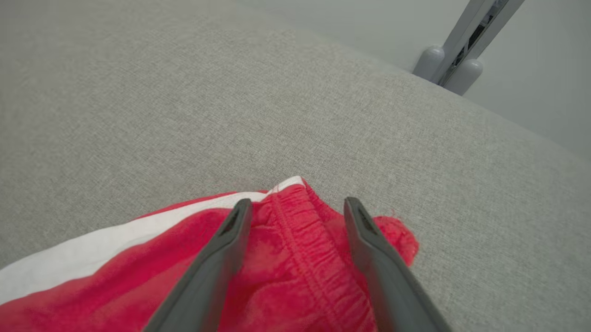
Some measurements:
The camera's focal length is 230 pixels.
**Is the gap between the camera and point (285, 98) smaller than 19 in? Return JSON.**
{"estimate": true}

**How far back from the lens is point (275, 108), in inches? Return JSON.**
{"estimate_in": 7.5}

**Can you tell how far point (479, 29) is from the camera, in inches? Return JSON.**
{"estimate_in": 14.2}

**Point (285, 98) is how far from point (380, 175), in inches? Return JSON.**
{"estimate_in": 4.0}

